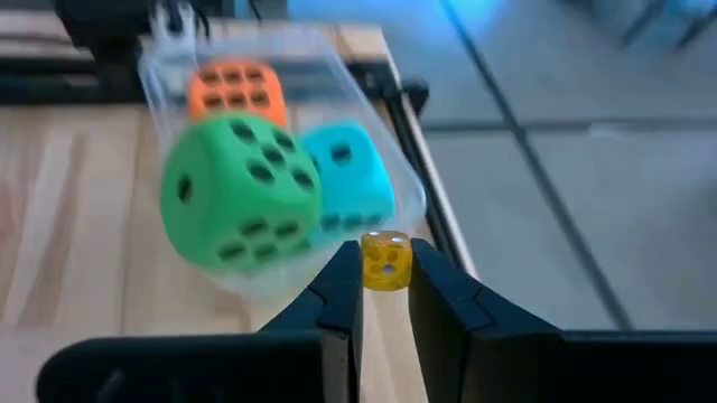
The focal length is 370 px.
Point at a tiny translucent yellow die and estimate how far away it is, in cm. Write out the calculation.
Location: (387, 244)
Edges: (385, 231), (389, 290)
Size in pixels = √((389 - 385)² + (290 - 231)²) = 59 px
Actual size ≈ 1.6 cm
Distance = focal length · actual size / size in pixels = 370 · 1.6 / 59 = 10.0 cm
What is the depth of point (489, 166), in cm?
171.4
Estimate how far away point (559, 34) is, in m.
2.49
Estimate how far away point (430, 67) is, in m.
2.02
